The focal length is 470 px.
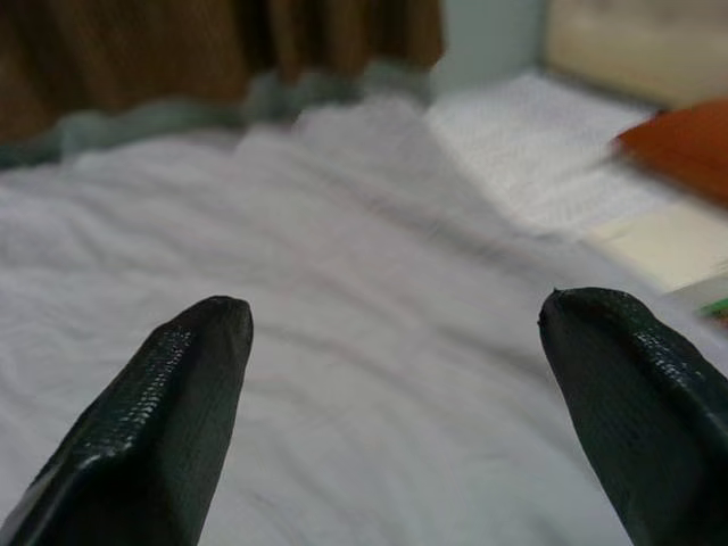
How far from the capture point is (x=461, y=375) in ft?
1.42

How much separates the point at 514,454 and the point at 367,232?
370mm

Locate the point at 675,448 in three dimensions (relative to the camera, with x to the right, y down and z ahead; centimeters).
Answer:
(4.1, 2.4, 6.1)

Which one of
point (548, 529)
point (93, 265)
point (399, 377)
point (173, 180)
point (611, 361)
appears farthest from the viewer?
point (173, 180)

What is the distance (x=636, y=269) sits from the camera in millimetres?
571

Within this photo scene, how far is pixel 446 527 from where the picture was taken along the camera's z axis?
0.33m

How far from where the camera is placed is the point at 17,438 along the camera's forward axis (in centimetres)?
43.3

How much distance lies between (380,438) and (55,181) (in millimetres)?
801

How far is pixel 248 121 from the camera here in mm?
983

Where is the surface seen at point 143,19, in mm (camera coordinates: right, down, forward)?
(-405, -461, 825)

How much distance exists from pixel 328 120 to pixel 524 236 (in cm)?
54.8

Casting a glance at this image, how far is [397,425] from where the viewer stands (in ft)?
1.32

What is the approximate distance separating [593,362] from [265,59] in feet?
3.19

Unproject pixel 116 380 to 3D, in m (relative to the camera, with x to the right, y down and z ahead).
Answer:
(-0.037, 0.016, 0.067)

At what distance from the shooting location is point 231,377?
0.295 ft

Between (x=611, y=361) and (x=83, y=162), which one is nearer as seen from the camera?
(x=611, y=361)

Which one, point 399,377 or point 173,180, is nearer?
point 399,377

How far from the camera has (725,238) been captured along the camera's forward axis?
60.1cm

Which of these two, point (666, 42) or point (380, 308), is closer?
point (380, 308)

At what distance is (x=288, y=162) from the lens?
0.84 meters

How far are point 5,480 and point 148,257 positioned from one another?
1.059ft

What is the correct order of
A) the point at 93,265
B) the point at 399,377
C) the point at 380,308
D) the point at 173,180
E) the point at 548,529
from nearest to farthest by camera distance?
the point at 548,529 → the point at 399,377 → the point at 380,308 → the point at 93,265 → the point at 173,180

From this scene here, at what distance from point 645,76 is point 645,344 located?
106.3cm
